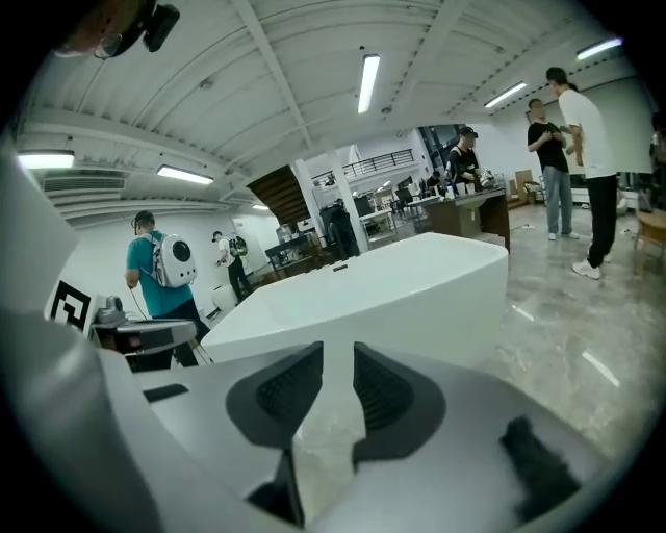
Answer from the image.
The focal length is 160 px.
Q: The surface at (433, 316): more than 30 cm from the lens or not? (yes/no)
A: yes
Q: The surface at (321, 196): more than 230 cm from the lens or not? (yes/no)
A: yes
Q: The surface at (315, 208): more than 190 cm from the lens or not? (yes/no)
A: yes
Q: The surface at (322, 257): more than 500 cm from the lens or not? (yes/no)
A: no
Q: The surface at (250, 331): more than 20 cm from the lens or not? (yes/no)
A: yes
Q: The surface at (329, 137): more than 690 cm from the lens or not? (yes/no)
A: no
